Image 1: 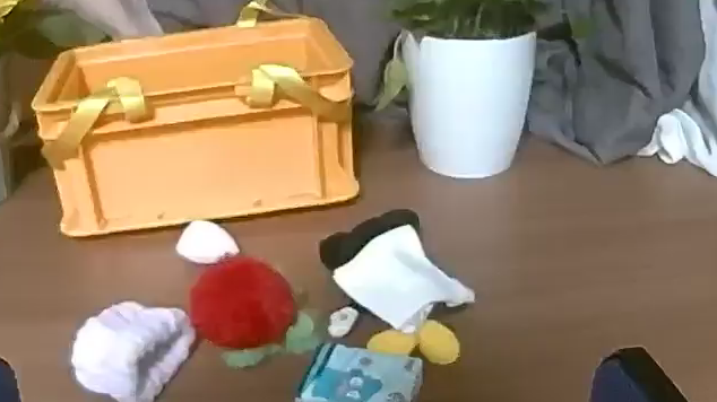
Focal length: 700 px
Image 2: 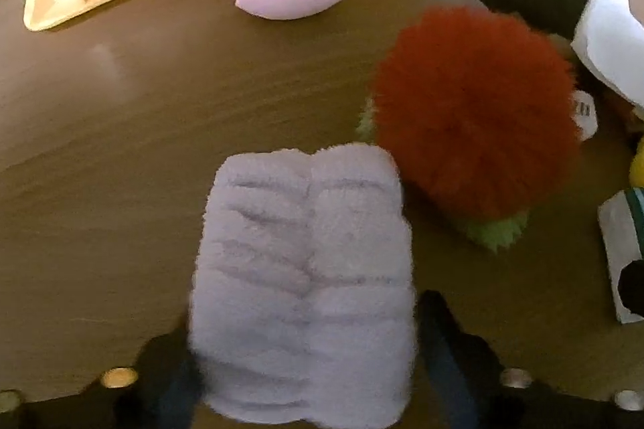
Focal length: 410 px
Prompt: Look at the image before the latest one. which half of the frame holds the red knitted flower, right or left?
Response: left

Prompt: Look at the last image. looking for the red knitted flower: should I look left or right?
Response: right

